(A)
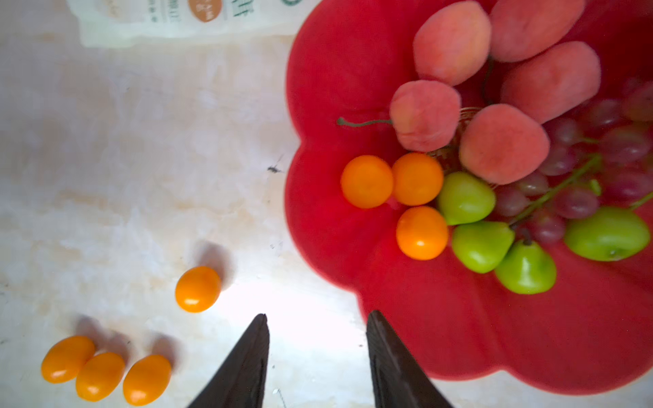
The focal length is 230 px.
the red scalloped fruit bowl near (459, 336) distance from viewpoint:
13.8 cm
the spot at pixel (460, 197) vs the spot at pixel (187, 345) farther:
The spot at pixel (187, 345)
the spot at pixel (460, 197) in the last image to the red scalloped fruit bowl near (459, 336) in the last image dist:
7.8 cm
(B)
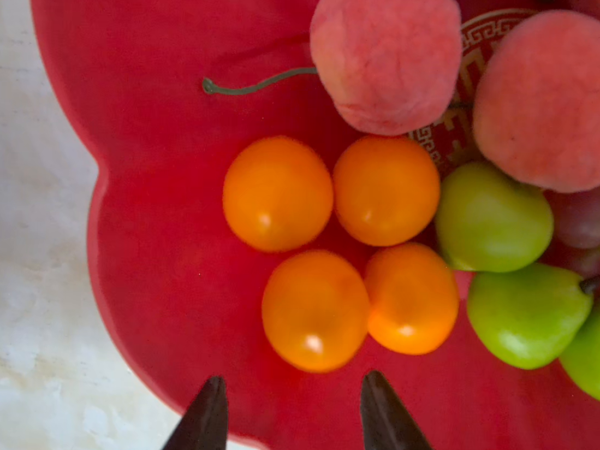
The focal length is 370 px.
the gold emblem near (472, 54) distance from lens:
11.3 cm
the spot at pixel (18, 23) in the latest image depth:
13.1 cm
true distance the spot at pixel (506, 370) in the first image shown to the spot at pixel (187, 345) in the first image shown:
23.8 cm
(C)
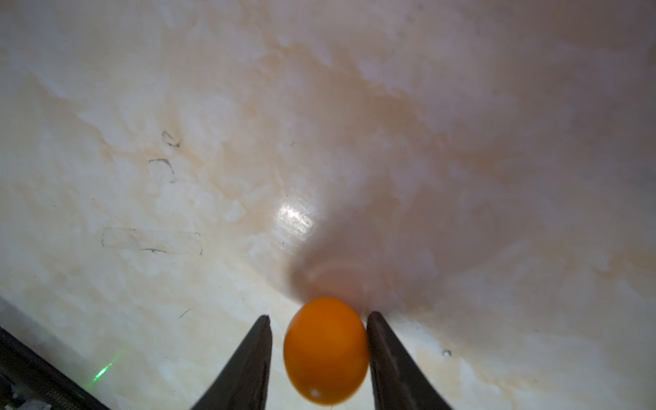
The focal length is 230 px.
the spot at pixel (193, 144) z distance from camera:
9.6 cm
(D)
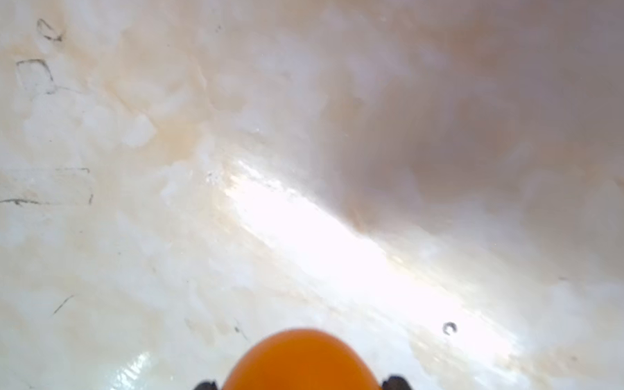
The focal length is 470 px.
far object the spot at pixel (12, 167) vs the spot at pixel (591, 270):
The spot at pixel (12, 167)
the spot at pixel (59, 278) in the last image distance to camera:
16.9 cm
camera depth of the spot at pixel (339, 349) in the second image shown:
10.9 cm
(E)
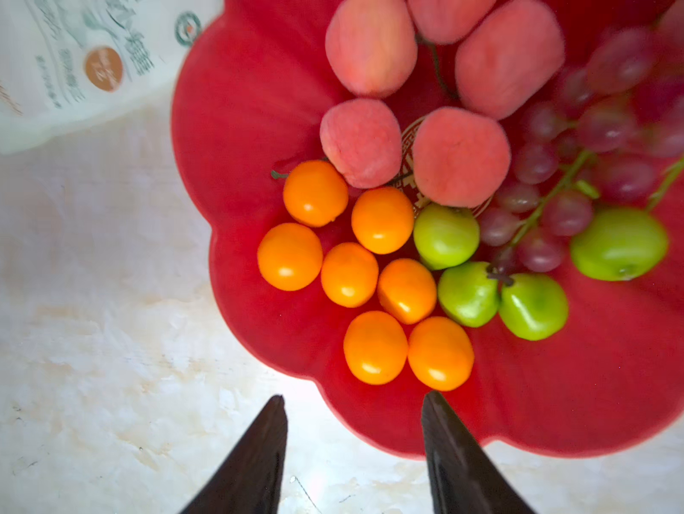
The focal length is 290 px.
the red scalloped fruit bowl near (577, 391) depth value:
12.7 cm
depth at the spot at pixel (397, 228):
14.2 cm
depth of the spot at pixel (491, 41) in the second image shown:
11.1 cm
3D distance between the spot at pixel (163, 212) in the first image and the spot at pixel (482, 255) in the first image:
24.2 cm
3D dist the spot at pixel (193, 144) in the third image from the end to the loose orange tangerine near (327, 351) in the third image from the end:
9.1 cm
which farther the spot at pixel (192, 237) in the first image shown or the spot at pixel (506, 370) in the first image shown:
The spot at pixel (192, 237) in the first image shown
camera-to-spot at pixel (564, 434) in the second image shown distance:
12.7 cm
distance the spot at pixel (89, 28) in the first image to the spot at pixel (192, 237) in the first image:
17.0 cm
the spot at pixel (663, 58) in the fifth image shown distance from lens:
8.4 cm
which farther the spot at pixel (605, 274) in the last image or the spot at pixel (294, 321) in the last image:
The spot at pixel (294, 321) in the last image
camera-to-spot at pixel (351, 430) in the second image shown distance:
12.5 cm
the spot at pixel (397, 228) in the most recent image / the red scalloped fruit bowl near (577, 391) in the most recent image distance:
10.7 cm
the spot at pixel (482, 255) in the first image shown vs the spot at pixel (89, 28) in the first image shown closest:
The spot at pixel (482, 255) in the first image shown
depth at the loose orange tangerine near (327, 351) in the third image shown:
7.9 cm
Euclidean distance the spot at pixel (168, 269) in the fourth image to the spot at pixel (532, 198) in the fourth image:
11.0 cm
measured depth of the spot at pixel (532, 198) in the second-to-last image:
11.9 cm
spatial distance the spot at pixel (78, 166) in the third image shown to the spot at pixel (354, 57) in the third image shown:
14.5 cm
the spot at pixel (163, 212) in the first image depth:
19.9 cm
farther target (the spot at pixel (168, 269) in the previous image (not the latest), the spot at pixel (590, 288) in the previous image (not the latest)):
The spot at pixel (168, 269) in the previous image (not the latest)
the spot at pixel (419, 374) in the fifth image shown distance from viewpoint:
14.3 cm
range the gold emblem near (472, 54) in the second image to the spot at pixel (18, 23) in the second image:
16.4 cm
